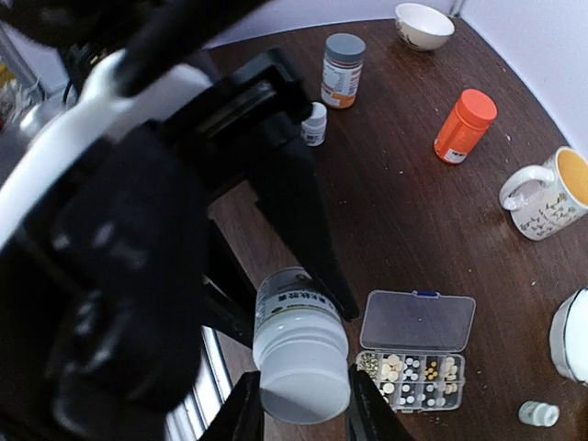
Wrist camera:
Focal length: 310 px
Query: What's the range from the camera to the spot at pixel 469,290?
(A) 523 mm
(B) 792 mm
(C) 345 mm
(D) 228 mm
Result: (C)
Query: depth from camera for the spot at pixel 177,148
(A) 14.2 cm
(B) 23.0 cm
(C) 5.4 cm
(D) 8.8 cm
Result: (D)
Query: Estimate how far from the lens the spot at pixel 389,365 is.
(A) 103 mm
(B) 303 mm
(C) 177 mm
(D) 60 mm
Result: (B)
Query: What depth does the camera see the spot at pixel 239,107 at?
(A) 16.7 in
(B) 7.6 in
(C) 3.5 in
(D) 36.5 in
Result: (C)
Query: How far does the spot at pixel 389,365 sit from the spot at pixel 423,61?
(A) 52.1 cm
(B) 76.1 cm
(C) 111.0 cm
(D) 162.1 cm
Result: (A)
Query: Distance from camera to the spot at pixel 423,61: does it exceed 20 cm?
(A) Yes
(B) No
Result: (A)
